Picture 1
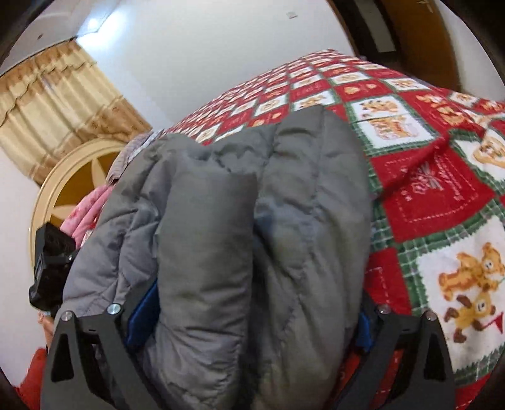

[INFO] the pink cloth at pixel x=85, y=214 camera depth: 76 cm
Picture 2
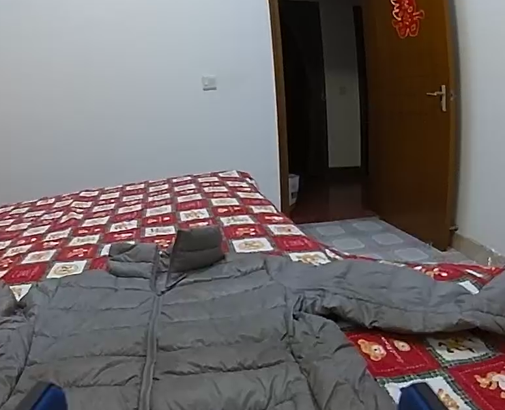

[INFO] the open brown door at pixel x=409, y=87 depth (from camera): 230 cm
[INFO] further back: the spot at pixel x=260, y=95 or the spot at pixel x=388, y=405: the spot at pixel x=260, y=95
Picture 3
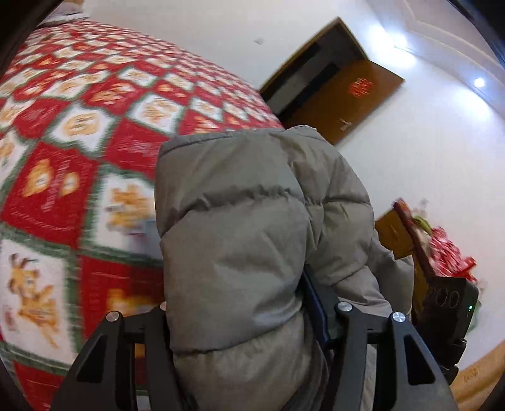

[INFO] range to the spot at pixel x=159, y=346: 5 cm
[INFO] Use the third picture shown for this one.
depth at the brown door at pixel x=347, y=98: 191 cm
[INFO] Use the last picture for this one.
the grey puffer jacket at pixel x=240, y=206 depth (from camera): 10 cm
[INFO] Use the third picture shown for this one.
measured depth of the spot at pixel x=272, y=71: 173 cm
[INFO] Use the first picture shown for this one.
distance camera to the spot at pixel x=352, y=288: 8 cm
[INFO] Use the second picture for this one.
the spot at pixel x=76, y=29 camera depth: 206 cm
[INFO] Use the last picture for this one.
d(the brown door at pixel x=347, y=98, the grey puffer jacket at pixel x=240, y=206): 263 cm
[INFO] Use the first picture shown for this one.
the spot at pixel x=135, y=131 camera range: 163 cm
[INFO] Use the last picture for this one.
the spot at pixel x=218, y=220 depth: 9 cm
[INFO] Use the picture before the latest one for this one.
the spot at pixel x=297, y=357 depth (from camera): 39 cm
